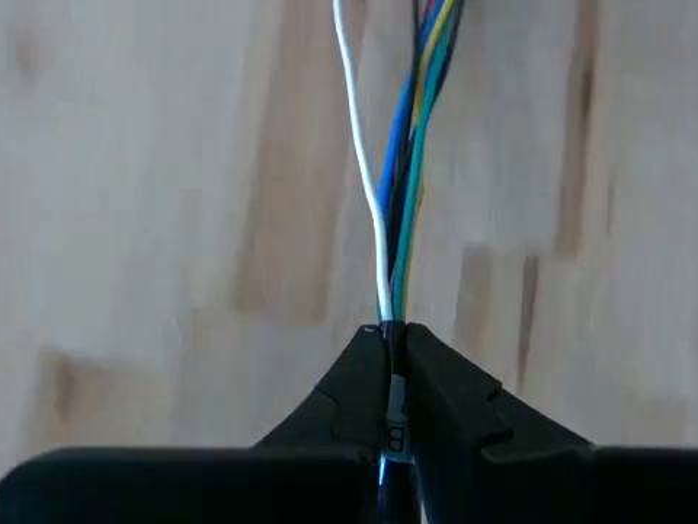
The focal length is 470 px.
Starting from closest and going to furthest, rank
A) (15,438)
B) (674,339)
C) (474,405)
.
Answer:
(474,405) → (15,438) → (674,339)

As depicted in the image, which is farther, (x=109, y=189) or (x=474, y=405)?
(x=109, y=189)

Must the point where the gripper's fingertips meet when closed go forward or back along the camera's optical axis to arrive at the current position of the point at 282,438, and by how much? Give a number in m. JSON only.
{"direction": "back", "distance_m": 0.052}

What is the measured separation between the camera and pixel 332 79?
0.535ft

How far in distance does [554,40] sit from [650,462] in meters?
0.177

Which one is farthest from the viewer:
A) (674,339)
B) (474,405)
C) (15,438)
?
(674,339)

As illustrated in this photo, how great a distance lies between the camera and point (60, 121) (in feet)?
0.500

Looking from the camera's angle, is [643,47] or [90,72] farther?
[643,47]

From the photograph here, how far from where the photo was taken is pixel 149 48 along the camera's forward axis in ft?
0.517

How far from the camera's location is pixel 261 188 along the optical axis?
0.157 m

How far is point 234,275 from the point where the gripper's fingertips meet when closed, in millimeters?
66

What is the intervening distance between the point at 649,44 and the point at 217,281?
180mm

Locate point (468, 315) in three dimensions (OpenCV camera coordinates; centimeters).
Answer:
(4.1, 1.8, 16.0)

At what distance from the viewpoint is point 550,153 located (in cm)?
16.8

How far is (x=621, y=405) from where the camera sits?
0.162 metres

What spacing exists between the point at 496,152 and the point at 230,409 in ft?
0.411

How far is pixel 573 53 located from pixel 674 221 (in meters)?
0.072

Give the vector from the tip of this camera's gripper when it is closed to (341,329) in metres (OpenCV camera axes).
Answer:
(-0.012, 0.002, 0.046)

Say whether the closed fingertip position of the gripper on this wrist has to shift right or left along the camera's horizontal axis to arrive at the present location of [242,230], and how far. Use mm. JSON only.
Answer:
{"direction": "left", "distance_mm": 44}

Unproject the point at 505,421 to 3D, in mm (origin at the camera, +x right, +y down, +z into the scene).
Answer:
(21, 21, 62)

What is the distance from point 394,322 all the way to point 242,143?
0.285 feet

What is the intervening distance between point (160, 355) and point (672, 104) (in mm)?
203

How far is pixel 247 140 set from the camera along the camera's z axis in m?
0.158

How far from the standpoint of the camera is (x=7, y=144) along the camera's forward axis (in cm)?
15.0

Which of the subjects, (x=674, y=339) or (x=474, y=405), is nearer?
(x=474, y=405)

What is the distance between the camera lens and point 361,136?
16.2 centimetres

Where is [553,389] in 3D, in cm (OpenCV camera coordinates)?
(7.0, 4.3, 16.0)
